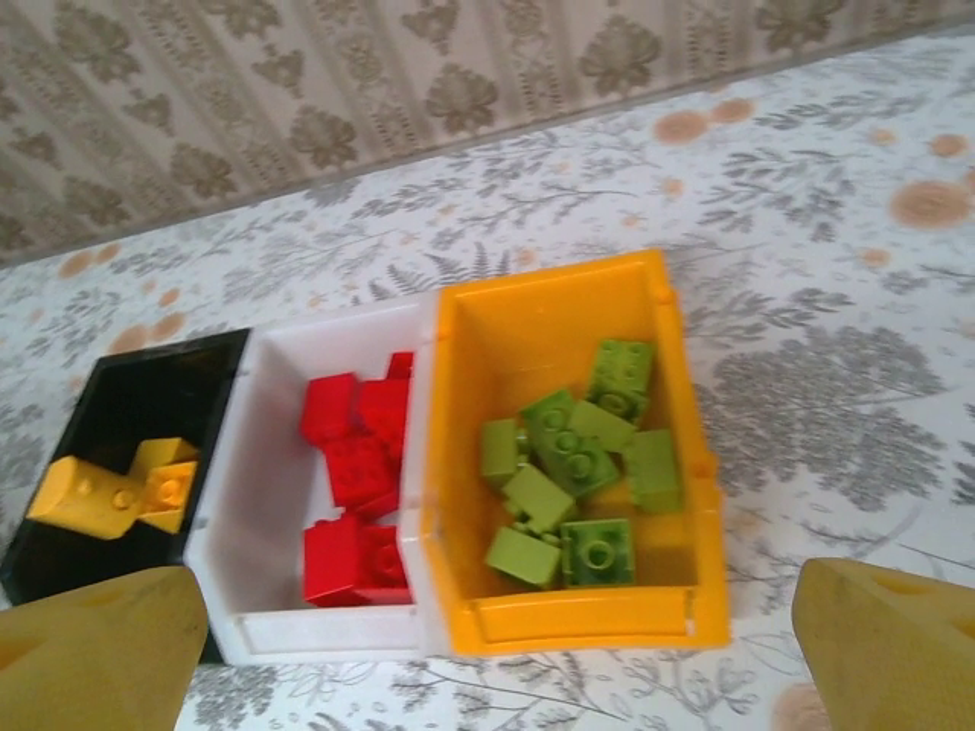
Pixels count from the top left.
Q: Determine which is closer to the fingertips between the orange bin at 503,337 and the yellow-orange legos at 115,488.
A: the orange bin
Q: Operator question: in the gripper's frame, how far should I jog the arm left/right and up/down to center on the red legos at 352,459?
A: left: 3.0 in, down: 4.5 in
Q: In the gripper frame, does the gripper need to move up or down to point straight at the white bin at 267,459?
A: down
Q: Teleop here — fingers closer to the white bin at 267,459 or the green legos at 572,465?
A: the green legos
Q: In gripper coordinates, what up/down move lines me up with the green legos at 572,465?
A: down: 4.4 in
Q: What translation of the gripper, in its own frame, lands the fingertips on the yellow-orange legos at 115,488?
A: left: 8.5 in, down: 5.3 in, forward: 8.2 in
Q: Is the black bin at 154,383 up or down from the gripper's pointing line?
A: down
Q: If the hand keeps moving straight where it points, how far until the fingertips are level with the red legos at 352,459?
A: 8.1 in
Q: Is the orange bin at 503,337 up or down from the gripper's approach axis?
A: down
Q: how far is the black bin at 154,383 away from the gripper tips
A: 14.9 in
